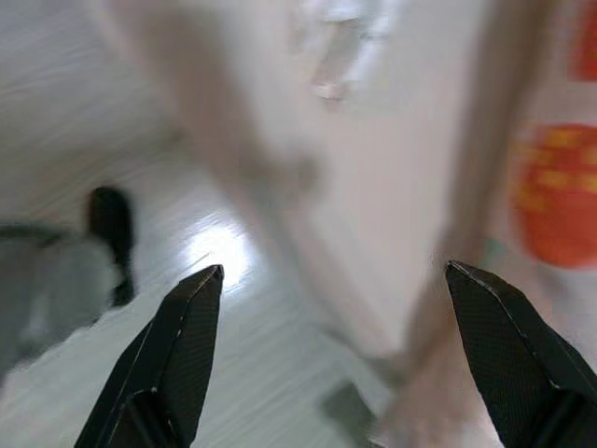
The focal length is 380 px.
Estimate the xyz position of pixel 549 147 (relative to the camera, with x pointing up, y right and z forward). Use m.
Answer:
(0.039, 0.133, 0.200)

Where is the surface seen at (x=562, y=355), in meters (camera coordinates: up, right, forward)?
(-0.025, 0.050, 0.071)

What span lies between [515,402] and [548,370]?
1.4 cm

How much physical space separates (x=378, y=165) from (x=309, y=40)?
88 millimetres

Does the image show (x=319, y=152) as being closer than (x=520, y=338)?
No

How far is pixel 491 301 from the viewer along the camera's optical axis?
0.088 m

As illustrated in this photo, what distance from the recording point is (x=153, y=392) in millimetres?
67

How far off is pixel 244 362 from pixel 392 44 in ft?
2.153

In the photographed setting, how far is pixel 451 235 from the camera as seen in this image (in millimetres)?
258

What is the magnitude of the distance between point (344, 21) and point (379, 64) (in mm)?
33

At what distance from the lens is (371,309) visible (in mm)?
262

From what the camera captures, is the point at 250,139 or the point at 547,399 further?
the point at 250,139

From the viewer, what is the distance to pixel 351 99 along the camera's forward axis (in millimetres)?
237

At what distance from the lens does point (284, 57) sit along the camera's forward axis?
0.229 m

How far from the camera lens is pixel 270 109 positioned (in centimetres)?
23.3

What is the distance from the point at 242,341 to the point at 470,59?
0.628 meters

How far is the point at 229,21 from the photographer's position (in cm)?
22.5

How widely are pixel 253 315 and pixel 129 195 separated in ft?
1.013

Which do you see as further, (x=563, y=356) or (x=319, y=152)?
(x=319, y=152)

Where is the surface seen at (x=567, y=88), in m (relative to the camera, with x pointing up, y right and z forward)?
(0.069, 0.141, 0.198)

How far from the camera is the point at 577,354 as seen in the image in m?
0.072
